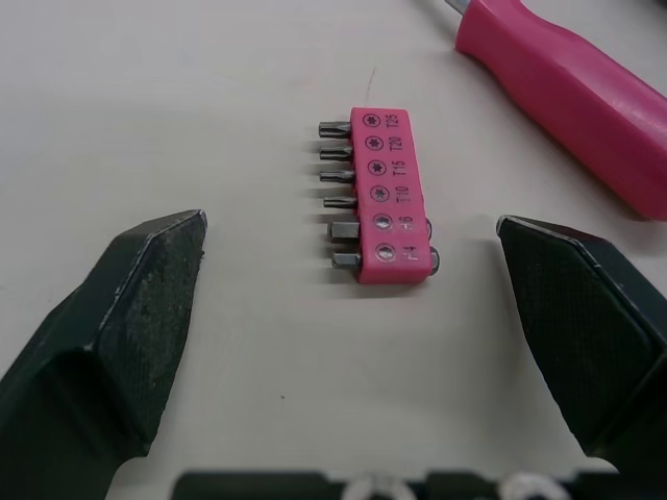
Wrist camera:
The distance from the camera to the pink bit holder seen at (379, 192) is 100 millimetres.
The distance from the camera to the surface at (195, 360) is 88 millimetres.
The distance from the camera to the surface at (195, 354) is 89 millimetres.
